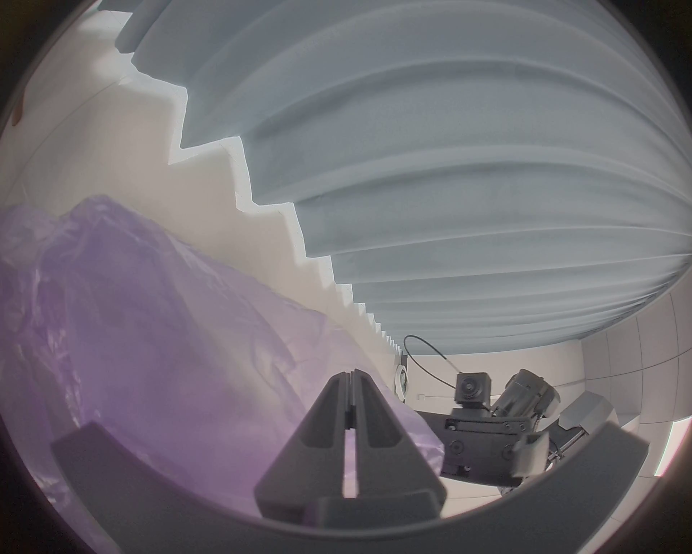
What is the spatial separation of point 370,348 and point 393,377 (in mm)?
1124

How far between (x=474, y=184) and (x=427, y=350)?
2153 millimetres

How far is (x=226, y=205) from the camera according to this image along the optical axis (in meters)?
0.317

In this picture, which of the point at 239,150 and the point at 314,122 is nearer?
the point at 314,122

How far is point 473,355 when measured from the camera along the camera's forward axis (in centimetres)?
209.1

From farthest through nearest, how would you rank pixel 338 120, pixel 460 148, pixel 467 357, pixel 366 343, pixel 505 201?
pixel 467 357, pixel 366 343, pixel 505 201, pixel 338 120, pixel 460 148

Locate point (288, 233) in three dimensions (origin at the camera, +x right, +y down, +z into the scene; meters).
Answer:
(-0.157, -0.122, 0.491)

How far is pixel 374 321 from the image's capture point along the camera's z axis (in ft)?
3.899

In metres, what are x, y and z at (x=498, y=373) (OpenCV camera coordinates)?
(2.023, 1.276, 1.867)

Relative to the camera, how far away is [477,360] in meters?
2.049

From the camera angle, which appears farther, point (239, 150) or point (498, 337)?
point (498, 337)

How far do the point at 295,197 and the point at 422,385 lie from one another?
2755 mm

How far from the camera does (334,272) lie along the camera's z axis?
63.6 centimetres

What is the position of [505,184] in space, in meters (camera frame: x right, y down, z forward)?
(0.330, -0.193, 0.287)

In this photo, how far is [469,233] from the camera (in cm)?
35.1

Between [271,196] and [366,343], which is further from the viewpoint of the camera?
[366,343]

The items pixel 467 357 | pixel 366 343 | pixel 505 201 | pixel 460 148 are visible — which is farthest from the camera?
pixel 467 357

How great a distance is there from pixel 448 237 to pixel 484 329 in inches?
45.73

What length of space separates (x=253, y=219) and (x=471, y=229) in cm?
47.6

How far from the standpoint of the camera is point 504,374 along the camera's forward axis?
1823mm

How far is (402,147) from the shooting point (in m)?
0.231

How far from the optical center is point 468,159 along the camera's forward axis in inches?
10.93

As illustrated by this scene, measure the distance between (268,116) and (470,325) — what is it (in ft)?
4.558
